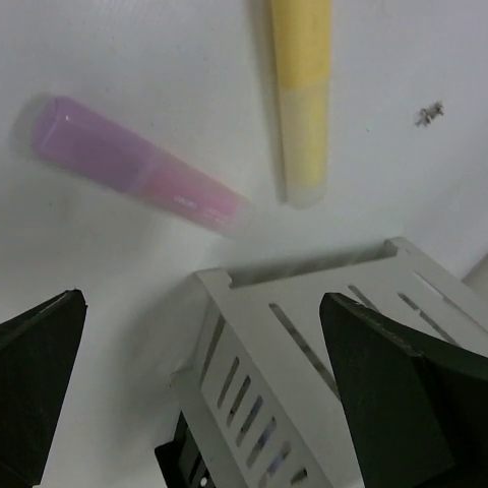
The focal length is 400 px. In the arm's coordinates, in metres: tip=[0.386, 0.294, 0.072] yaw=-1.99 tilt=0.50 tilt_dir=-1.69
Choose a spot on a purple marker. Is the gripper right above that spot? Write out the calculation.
Purple marker: at (133, 168)
Where the gripper would land: (140, 210)
Error right in the image ≈ -0.005 m
Error up in the image ≈ 0.033 m
Image right, in the arm's axes = (cos(yaw), sin(yaw)) = (cos(-1.99), sin(-1.99)) = (-0.407, -0.913)
Image up, in the arm's axes = (-sin(yaw), cos(yaw)) = (0.913, -0.407)
Move = error right · image right + error up · image up = -0.005 · (-0.407, -0.913) + 0.033 · (0.913, -0.407) = (0.032, -0.009) m
New position = tip + move = (0.386, 0.294) + (0.032, -0.009) = (0.418, 0.285) m
Length of the move = √(0.032² + (-0.009)²) = 0.033 m
Lined up (within 0.02 m)? 0.033 ≥ 0.02, so no
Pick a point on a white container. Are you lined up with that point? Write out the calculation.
White container: at (275, 356)
Where the gripper would land: (140, 210)
Error right in the image ≈ 0.038 m
Error up in the image ≈ -0.058 m
Image right, in the arm's axes = (cos(yaw), sin(yaw)) = (cos(-1.99), sin(-1.99)) = (-0.407, -0.913)
Image up, in the arm's axes = (-sin(yaw), cos(yaw)) = (0.913, -0.407)
Move = error right · image right + error up · image up = 0.038 · (-0.407, -0.913) + (-0.058) · (0.913, -0.407) = (-0.068, -0.011) m
New position = tip + move = (0.386, 0.294) + (-0.068, -0.011) = (0.318, 0.283) m
Length of the move = √((-0.068)² + (-0.011)²) = 0.069 m
Lined up (within 0.02 m)? 0.069 ≥ 0.02, so no
